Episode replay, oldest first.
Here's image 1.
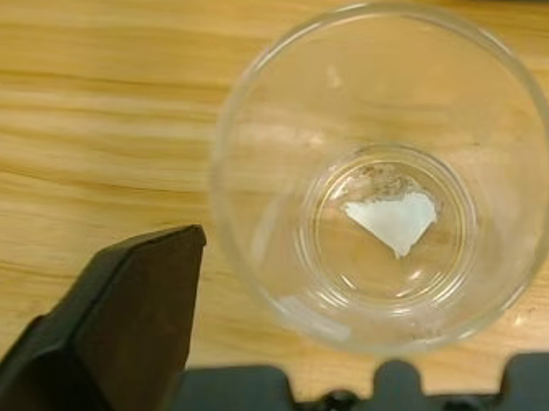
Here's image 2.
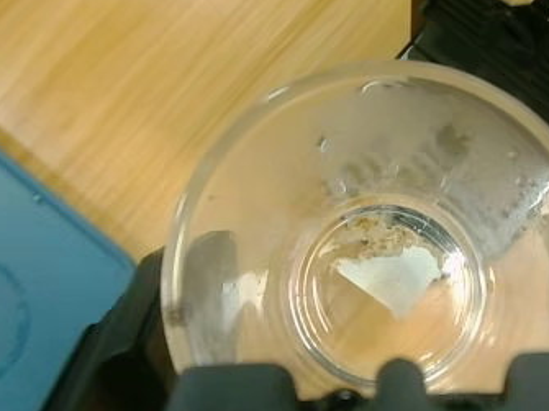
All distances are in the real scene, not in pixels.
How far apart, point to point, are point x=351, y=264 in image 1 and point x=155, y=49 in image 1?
112 millimeters.

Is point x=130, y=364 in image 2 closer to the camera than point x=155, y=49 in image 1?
Yes.

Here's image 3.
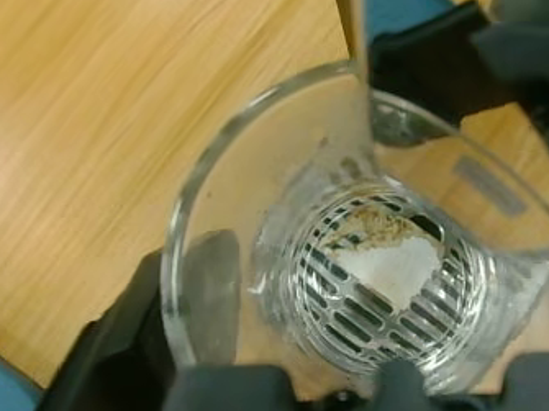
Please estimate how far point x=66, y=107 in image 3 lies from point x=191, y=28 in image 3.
56 millimeters.

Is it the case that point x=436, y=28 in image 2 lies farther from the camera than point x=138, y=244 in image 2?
No.

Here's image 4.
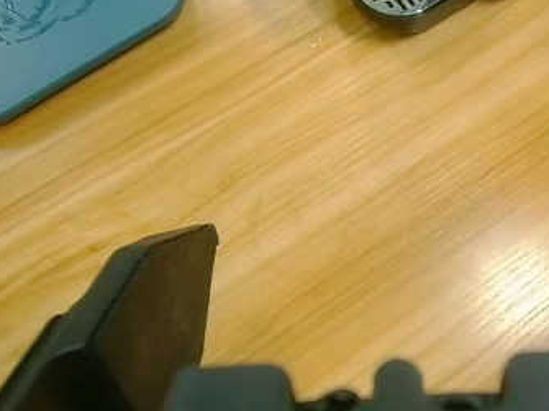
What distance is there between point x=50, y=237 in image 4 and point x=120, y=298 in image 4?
238 millimeters.

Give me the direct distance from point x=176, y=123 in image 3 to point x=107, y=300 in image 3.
72 millimeters.

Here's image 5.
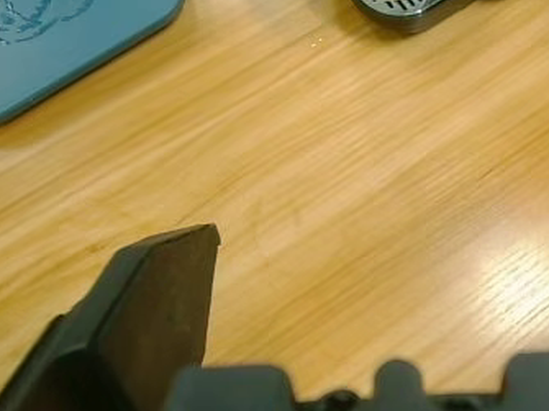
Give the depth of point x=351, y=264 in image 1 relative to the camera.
170 millimeters.

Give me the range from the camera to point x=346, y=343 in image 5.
266 millimeters.

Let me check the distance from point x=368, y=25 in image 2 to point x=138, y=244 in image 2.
149 millimeters.

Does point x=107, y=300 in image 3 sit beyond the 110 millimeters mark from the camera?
Yes.

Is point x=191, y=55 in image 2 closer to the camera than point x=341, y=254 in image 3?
No.

